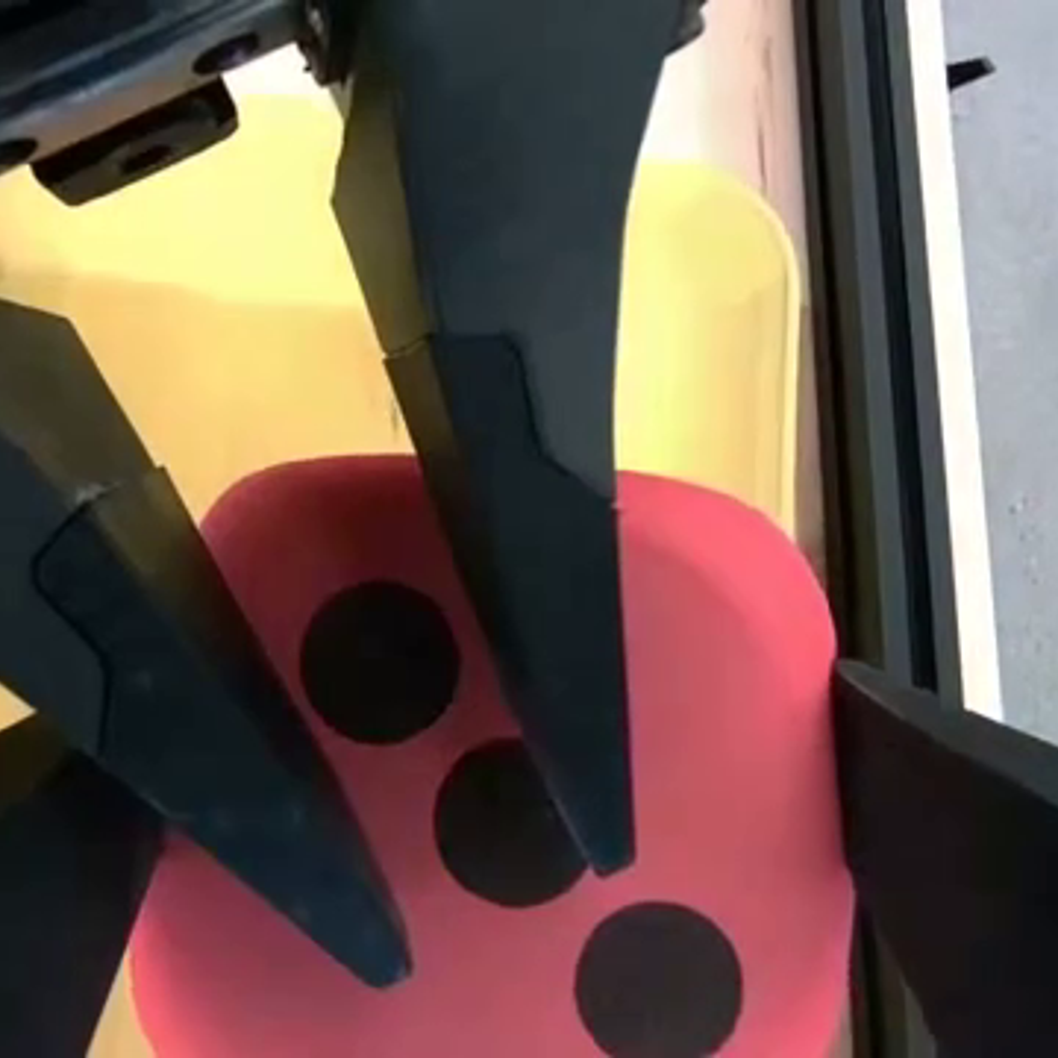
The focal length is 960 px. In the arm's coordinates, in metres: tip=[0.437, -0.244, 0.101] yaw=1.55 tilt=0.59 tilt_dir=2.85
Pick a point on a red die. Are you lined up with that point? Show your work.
Red die: pixel (700, 677)
Where the gripper would land: (502, 694)
Error right in the image ≈ 0.016 m
Error up in the image ≈ 0.001 m
Image right, in the arm's axes = (cos(yaw), sin(yaw)) = (cos(1.55), sin(1.55)) = (0.021, 1.000)
Image up, in the arm's axes = (-sin(yaw), cos(yaw)) = (-1.000, 0.021)
Move = error right × image right + error up × image up = 0.016 × (0.021, 1.000) + 0.001 × (-1.000, 0.021) = (-0.001, 0.016) m
Goal = tip + move = (0.437, -0.244) + (-0.001, 0.016) = (0.436, -0.228) m
Distance to move = √((-0.001)² + 0.016²) = 0.016 m
Lined up (within 0.02 m)? 0.016 < 0.02, so yes
